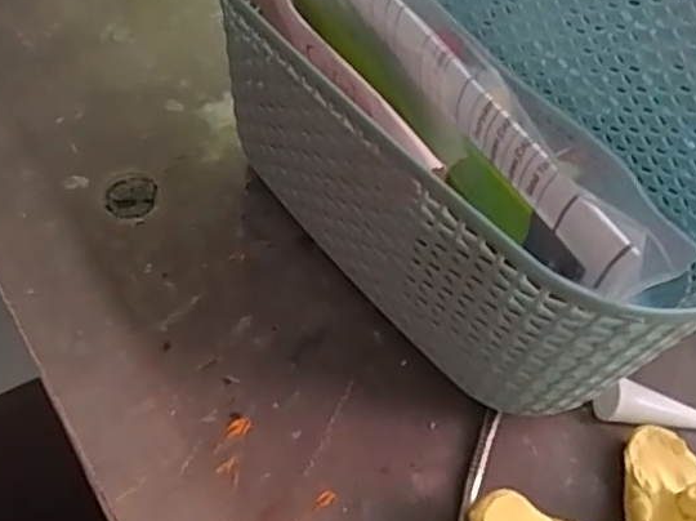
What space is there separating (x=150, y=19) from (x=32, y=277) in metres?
0.127

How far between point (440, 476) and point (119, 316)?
109 millimetres

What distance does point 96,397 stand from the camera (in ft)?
0.699

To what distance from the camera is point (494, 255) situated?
162 millimetres

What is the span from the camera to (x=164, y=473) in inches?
8.13

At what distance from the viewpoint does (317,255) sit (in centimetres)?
25.0

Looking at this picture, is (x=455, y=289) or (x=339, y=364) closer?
(x=455, y=289)

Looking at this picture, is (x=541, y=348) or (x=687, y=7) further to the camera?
(x=687, y=7)

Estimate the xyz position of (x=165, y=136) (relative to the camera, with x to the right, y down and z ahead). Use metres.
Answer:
(-0.069, -0.047, 0.266)

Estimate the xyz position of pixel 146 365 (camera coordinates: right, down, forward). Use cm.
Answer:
(-6.2, 3.2, 22.1)

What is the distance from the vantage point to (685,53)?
0.753ft

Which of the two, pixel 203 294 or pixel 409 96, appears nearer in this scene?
pixel 409 96

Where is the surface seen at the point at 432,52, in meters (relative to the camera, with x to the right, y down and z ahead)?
(0.020, -0.051, 0.177)

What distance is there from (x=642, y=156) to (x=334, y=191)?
0.118 metres

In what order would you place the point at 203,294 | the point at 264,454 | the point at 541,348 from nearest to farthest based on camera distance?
the point at 541,348, the point at 264,454, the point at 203,294

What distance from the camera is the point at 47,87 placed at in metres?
0.273

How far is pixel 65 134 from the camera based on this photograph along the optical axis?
0.260 meters

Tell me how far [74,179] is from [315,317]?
9.8 centimetres

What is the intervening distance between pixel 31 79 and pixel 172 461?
0.534ft

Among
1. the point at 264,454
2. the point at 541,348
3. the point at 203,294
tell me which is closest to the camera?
the point at 541,348

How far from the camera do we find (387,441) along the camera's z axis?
0.726ft

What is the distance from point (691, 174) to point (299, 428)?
0.151 metres

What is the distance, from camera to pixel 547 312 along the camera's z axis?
0.535ft
